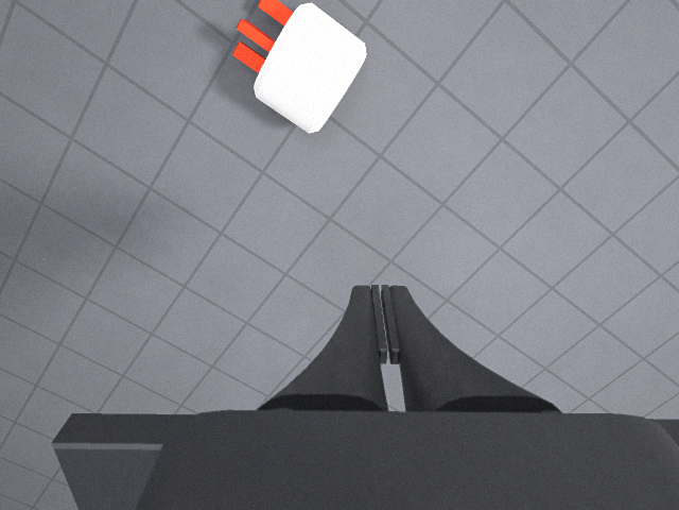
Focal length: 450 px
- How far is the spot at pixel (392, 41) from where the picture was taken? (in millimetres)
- 198 mm
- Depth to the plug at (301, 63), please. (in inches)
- 6.6 in
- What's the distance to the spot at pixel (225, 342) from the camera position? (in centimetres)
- 27.5 cm
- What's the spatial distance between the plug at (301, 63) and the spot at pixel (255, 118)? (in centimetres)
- 5.4 cm
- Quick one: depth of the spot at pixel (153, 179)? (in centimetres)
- 22.8 cm
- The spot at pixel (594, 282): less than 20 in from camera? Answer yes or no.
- yes
